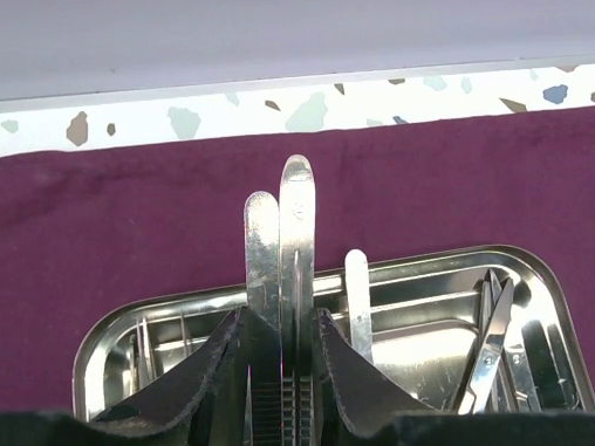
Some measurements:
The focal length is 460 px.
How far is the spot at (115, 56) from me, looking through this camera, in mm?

~250 mm.

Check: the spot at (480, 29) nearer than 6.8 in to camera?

No.

